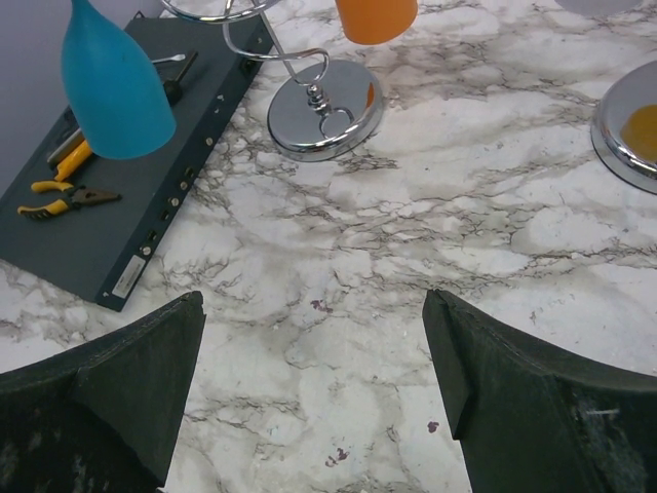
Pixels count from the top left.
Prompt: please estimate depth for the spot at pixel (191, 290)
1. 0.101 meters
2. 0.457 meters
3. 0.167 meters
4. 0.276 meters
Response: 2

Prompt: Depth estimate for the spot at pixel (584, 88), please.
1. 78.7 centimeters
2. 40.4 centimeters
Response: 2

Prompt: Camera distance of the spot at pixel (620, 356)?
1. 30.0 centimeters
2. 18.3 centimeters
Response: 1

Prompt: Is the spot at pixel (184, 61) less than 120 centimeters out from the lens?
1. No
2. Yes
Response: 2

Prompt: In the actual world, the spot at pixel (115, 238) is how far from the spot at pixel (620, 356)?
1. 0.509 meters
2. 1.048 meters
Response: 1

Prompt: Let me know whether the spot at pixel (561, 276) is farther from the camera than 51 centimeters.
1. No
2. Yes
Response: 1

